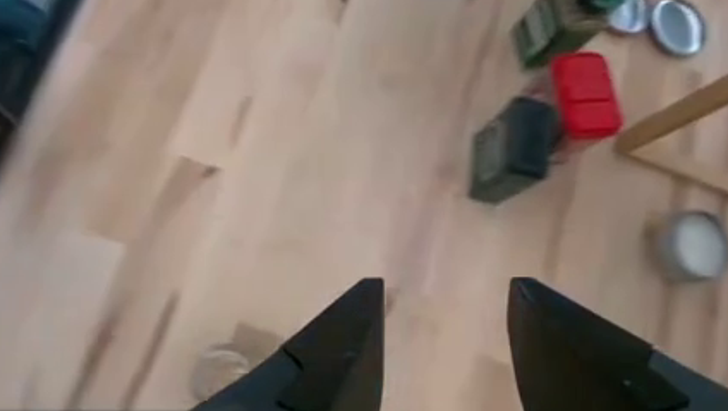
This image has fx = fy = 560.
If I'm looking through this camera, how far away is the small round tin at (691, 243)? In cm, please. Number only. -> 45.0
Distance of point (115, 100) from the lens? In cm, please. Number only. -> 41.8
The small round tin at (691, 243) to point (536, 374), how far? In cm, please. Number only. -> 43.2
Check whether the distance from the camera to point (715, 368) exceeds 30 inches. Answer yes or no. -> No
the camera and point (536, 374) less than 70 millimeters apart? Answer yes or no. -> No
